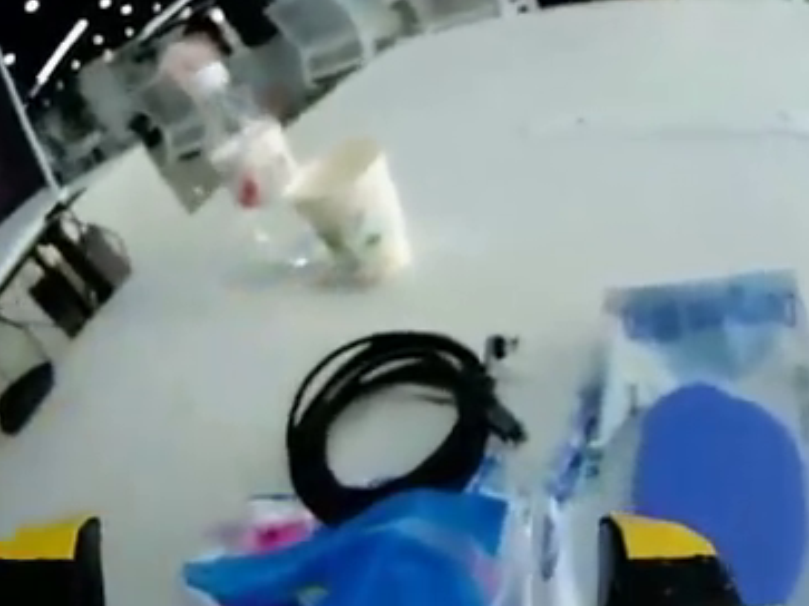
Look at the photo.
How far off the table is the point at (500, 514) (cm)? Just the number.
4.6
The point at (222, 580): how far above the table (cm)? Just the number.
4.1
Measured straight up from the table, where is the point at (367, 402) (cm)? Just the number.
0.0
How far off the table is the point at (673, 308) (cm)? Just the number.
2.4
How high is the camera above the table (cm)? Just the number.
18.4
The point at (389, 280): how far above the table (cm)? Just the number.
0.0
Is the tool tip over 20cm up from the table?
No
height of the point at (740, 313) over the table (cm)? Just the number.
2.4
